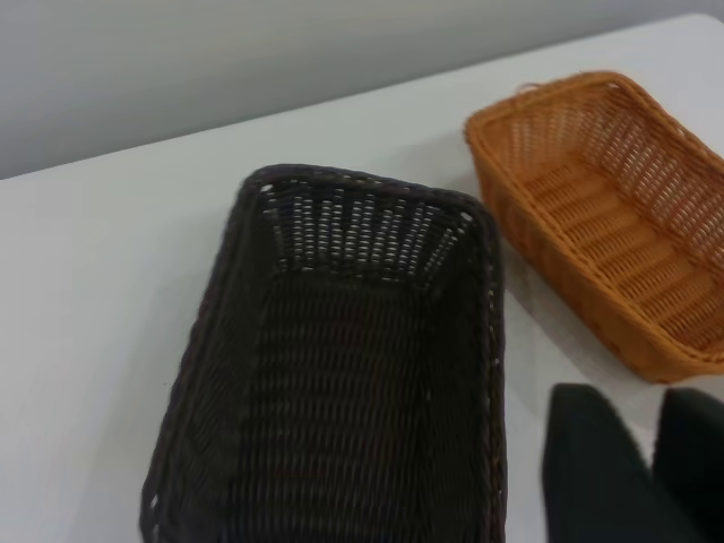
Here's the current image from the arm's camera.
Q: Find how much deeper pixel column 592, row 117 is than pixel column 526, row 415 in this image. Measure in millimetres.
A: 161 millimetres
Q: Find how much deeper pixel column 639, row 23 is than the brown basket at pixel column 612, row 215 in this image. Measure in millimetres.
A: 362 millimetres
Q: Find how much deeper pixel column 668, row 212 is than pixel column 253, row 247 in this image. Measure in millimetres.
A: 142 millimetres
